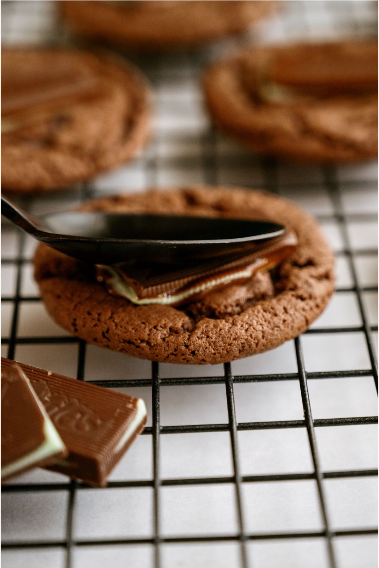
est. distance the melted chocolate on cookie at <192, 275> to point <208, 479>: 5 cm
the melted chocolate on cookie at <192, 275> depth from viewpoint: 20 cm
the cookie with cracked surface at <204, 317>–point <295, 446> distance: 4 cm
